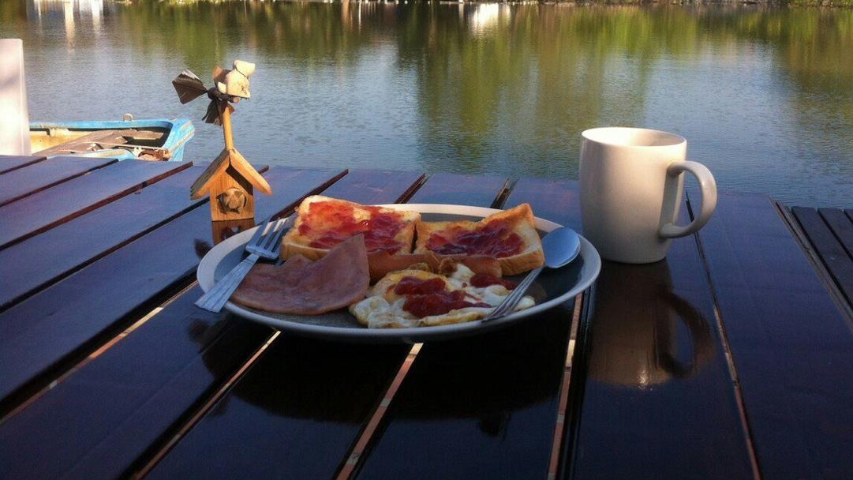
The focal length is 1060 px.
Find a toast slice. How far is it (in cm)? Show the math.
Pixel: (346, 225)
Edge pixels: (284, 235), (414, 226)
Apparent size = √((414 - 284)² + (235 - 226)²) = 130 px
True size ≈ 9.3 cm
Depth = focal length × true size / apparent size = 1060 × 9.3 / 130 = 75.8 cm
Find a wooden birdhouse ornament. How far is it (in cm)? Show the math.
Pixel: (230, 164)
Edge pixels: (216, 67), (233, 219)
Apparent size = √((233 - 216)² + (219 - 67)²) = 153 px
True size ≈ 12.2 cm
Depth = focal length × true size / apparent size = 1060 × 12.2 / 153 = 84.5 cm
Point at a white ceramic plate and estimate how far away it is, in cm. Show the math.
Pixel: (349, 325)
Edge pixels: (203, 288), (597, 274)
Apparent size = √((597 - 203)² + (288 - 274)²) = 394 px
True size ≈ 25.0 cm
Depth = focal length × true size / apparent size = 1060 × 25.0 / 394 = 67.3 cm
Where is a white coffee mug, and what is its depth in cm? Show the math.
Pixel: (637, 192)
Edge pixels: (626, 128), (650, 262)
Apparent size = √((650 - 626)² + (262 - 128)²) = 136 px
True size ≈ 9.7 cm
Depth = focal length × true size / apparent size = 1060 × 9.7 / 136 = 75.6 cm
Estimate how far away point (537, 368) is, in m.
0.609
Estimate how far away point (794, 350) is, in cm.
63.7
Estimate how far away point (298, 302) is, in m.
0.648
